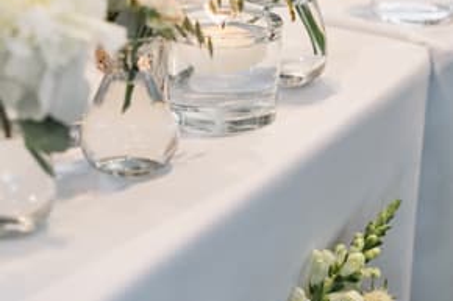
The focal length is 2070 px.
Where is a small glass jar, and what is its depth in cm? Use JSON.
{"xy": [225, 70], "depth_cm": 158.2}
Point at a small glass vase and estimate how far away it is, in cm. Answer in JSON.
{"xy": [294, 17], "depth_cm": 168.9}
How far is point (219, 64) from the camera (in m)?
1.58
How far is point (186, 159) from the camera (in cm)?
153.8
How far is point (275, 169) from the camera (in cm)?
152.4
